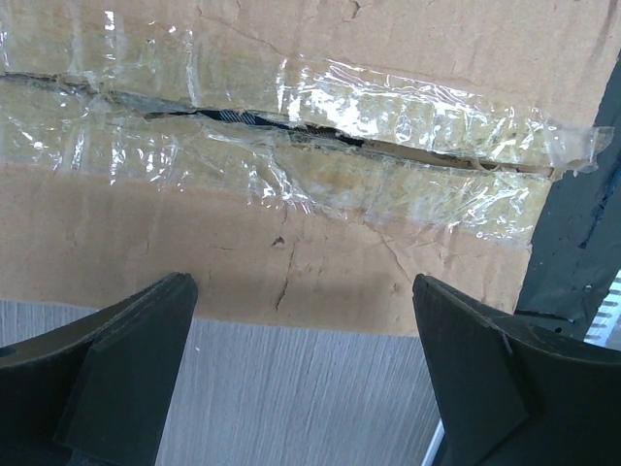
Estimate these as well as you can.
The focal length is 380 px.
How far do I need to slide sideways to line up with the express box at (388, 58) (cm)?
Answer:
About 3.1cm right.
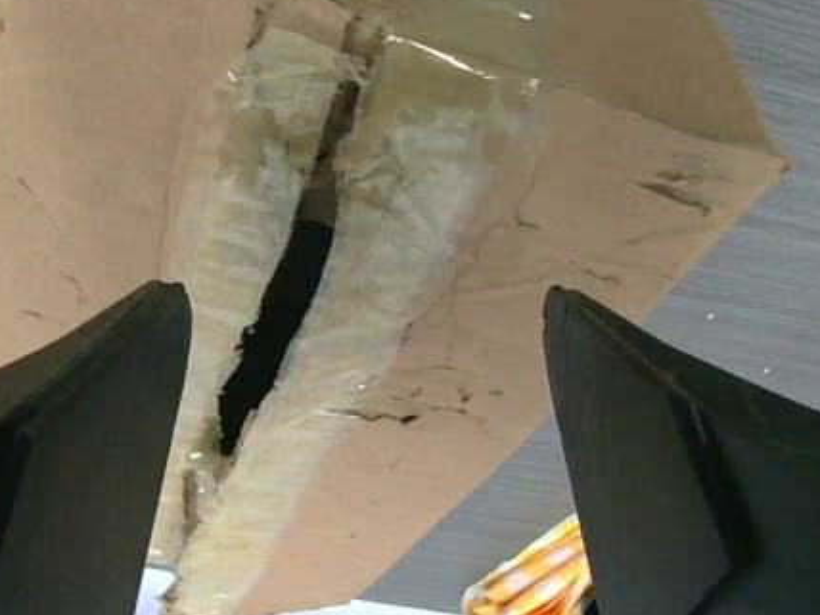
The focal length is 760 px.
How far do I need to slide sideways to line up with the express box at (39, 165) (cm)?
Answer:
About 6.7cm left.
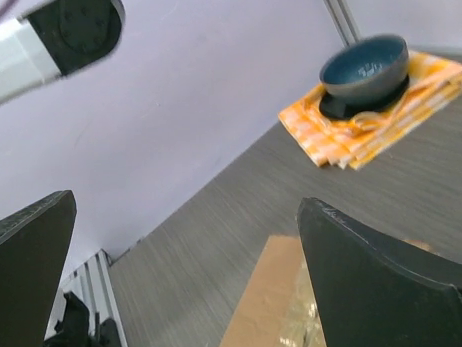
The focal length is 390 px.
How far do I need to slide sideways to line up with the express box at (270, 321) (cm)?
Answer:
About 7.6cm right.
